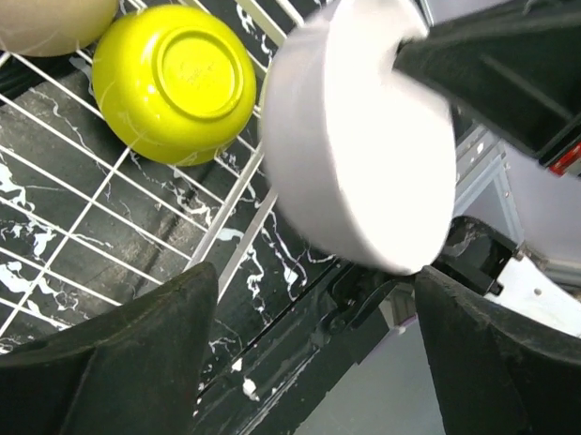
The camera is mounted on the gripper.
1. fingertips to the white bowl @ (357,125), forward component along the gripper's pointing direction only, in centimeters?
About 7.0 centimeters.
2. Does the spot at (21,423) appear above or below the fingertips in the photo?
In the photo, the spot at (21,423) is below the fingertips.
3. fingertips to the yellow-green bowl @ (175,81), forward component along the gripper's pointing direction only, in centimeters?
About 14.9 centimeters.
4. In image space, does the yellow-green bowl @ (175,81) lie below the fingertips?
No.
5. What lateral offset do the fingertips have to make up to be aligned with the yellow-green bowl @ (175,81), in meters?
That's 0.090 meters left.
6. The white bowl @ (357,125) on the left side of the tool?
No
